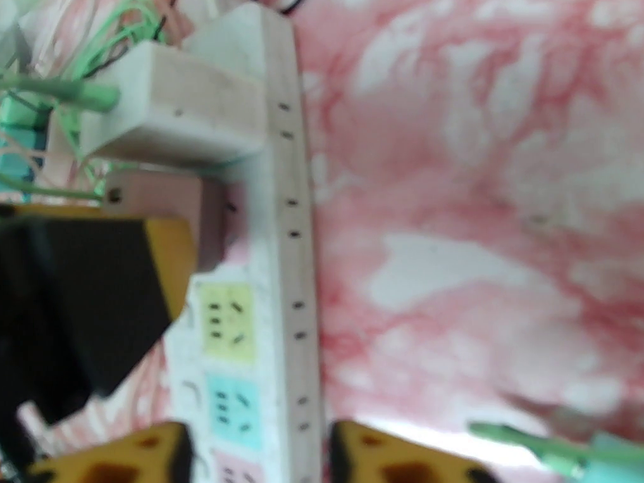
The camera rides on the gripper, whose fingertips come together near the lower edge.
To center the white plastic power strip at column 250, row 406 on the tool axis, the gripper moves 0.3 in left and 2.3 in down.
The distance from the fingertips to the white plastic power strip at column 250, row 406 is 3.4 in.
